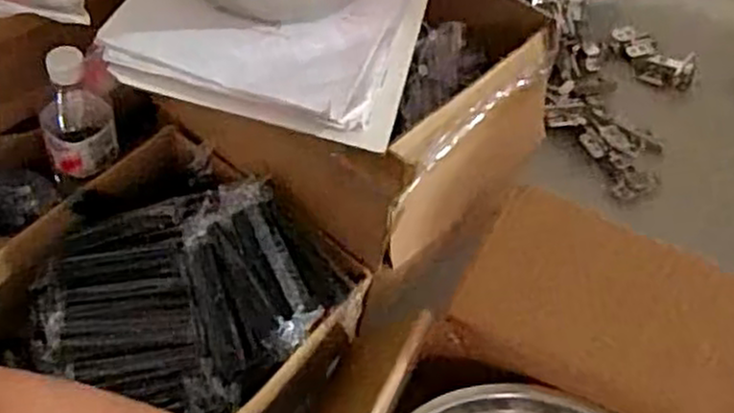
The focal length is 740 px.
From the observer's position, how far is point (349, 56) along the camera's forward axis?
0.604 m

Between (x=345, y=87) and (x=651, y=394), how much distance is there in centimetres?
32.9

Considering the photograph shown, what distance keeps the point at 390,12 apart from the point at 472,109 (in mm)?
107

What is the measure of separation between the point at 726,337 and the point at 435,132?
255 mm

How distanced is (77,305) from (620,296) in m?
0.434

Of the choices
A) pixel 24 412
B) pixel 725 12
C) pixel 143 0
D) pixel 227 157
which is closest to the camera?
pixel 24 412

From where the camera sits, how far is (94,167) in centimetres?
67.2

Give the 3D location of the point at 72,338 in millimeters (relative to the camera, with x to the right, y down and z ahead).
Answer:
(-243, 110, 587)

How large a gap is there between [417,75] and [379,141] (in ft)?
0.537

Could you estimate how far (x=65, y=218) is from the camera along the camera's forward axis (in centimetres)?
63.2

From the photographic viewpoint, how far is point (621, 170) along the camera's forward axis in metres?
0.908

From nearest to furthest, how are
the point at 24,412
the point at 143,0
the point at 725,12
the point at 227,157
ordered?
the point at 24,412, the point at 143,0, the point at 227,157, the point at 725,12

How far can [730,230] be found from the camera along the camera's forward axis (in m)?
0.871

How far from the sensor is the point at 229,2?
616mm

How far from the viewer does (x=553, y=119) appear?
94.8 centimetres

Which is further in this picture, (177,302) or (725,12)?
(725,12)

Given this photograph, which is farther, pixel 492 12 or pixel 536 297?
pixel 492 12

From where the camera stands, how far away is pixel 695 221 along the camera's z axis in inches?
34.68

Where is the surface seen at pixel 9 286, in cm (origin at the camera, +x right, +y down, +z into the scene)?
(-31.0, 7.0, 60.5)

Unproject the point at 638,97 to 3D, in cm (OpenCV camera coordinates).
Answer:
(33.3, -13.8, 100.4)

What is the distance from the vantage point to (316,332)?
23.66 inches

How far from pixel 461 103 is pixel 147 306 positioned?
31.0cm

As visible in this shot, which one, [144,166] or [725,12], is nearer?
[144,166]
